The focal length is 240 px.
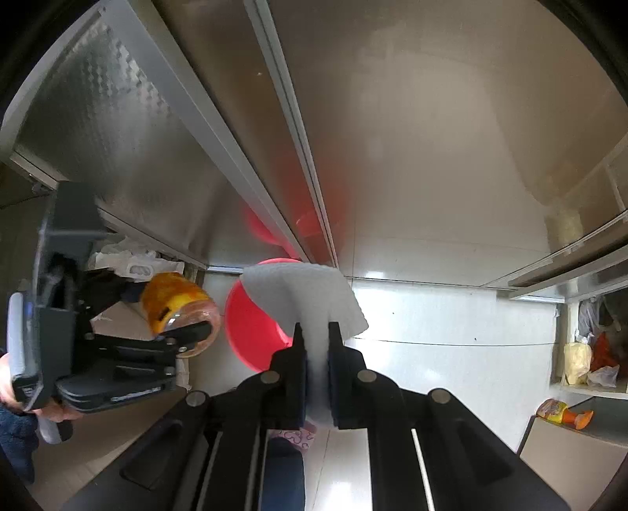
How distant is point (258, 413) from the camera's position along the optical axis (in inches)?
2.23

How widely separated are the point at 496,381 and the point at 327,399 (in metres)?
0.764

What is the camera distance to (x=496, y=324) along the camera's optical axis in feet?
1.837

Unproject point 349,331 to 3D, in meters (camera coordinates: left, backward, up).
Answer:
(-0.022, -0.144, -0.039)

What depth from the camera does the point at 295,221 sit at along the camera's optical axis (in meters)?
0.281

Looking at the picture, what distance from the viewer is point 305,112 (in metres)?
0.114

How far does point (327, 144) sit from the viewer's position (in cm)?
14.1

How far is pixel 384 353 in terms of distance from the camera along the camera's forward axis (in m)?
0.597

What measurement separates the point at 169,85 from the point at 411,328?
67.3cm

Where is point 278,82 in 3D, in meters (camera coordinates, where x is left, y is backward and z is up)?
(0.018, -0.093, 0.093)

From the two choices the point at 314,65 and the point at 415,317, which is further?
the point at 415,317

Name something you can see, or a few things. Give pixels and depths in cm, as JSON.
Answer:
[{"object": "white paper towel", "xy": [302, 291], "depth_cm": 11.4}]

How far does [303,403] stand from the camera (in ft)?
0.220

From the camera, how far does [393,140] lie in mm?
130

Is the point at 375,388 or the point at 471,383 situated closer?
the point at 375,388

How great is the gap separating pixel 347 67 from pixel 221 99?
0.231 ft

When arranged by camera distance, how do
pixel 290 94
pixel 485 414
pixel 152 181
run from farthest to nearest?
pixel 485 414, pixel 152 181, pixel 290 94

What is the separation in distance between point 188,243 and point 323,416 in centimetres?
42.2
